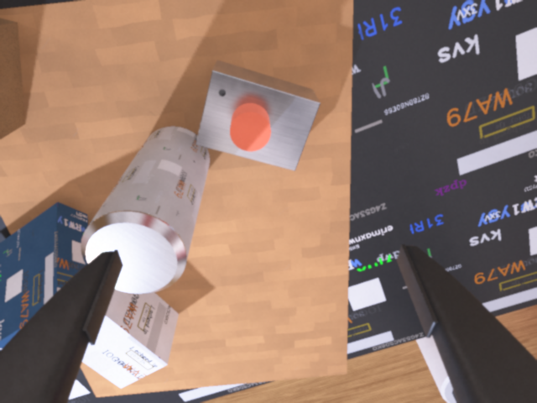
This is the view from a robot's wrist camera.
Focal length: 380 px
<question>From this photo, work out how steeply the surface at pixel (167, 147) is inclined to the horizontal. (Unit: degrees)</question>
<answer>Around 90°</answer>
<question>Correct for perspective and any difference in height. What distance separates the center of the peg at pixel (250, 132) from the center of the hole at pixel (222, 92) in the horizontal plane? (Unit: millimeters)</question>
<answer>Around 27 mm</answer>
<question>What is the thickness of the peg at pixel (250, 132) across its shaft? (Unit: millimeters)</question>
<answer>Around 26 mm</answer>
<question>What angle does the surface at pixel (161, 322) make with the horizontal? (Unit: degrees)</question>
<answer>Around 90°</answer>
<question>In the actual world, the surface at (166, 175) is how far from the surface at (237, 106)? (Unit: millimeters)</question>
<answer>Around 69 mm</answer>
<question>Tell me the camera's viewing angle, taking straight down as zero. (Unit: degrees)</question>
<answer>Around 30°</answer>
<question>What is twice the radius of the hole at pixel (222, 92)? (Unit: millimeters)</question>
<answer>Around 5 mm</answer>
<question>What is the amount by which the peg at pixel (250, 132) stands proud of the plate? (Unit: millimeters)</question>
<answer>Around 20 mm</answer>
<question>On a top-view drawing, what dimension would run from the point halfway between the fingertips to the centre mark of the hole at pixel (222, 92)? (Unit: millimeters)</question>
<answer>Around 28 mm</answer>
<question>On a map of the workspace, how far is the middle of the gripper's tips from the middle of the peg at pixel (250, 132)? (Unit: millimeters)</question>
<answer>Around 5 mm</answer>
